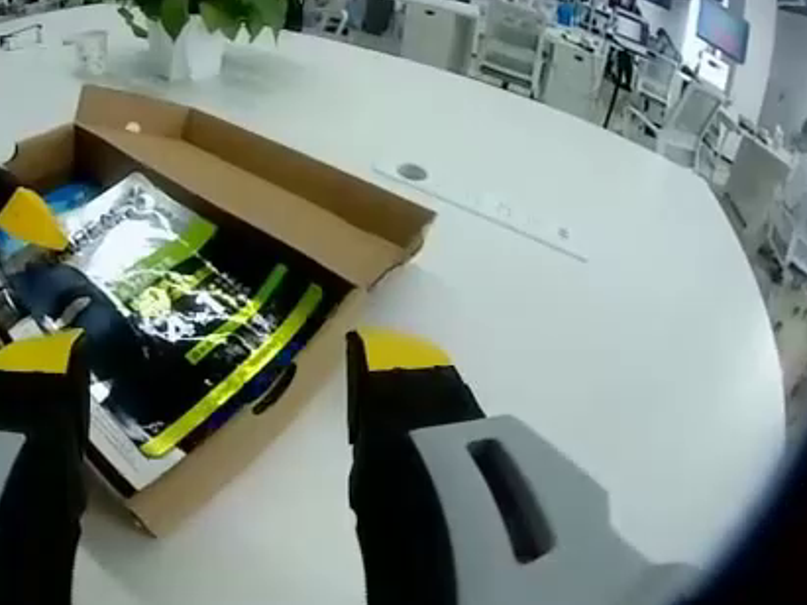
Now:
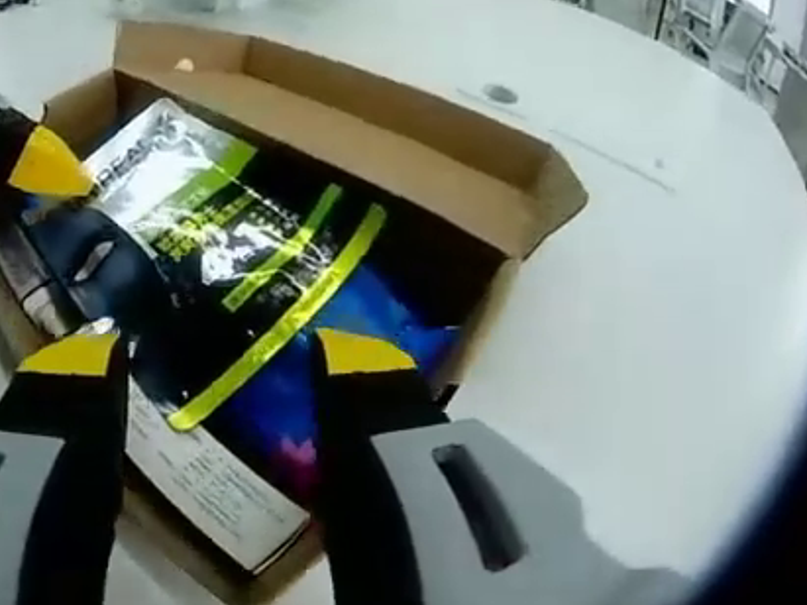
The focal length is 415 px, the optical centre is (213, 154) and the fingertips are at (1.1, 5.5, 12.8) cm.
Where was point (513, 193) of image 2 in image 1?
[391, 248]
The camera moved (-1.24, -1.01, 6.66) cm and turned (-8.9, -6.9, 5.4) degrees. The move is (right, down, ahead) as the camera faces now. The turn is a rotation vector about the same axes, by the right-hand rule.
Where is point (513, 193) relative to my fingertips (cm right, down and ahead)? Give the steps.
Same point in image 1: (391, 248)
Lens distortion: too large to triangulate
Depth: about 22.2 cm
Right of the camera: about 19.9 cm
Down from the camera: about 2.6 cm
From the fingertips = (right, down, depth) - fingertips = (19.9, 2.6, 22.2) - (1.1, 5.5, 12.8) = (18.8, -2.9, 9.4) cm
Between the fingers? no
